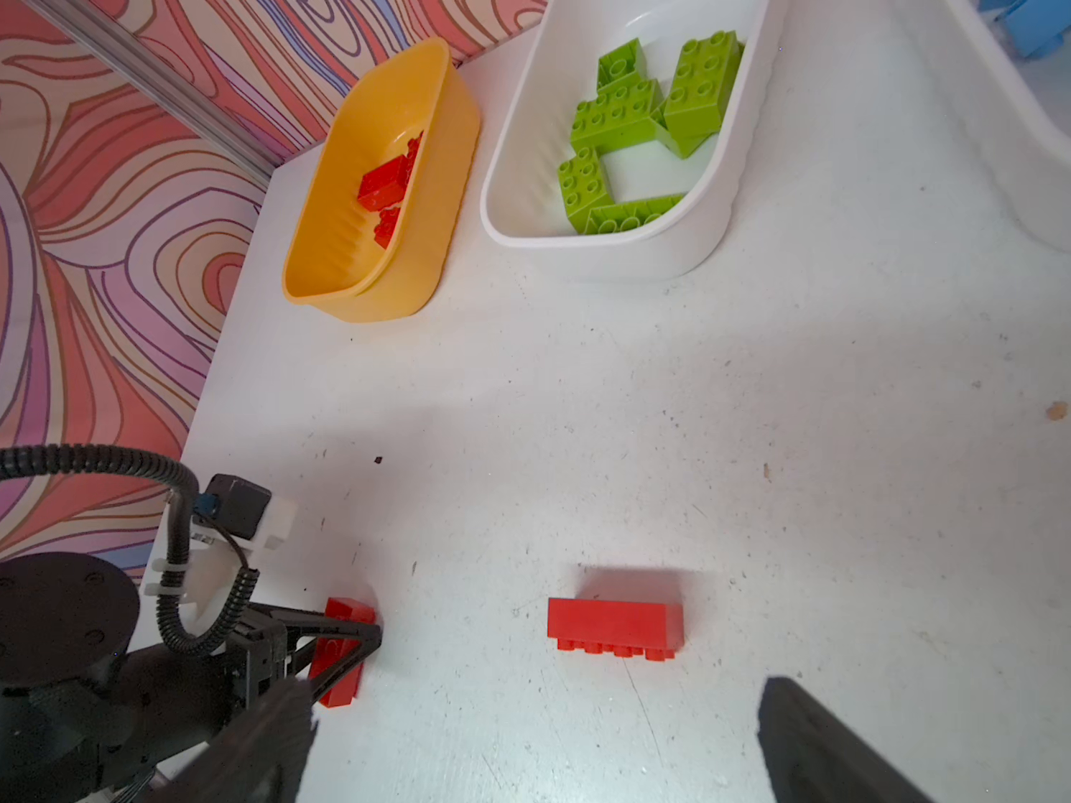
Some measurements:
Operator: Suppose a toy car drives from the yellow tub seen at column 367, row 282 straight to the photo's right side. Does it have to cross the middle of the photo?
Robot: yes
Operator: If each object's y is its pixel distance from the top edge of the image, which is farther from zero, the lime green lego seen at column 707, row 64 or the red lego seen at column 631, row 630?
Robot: the red lego
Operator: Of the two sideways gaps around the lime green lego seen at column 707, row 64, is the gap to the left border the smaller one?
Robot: no
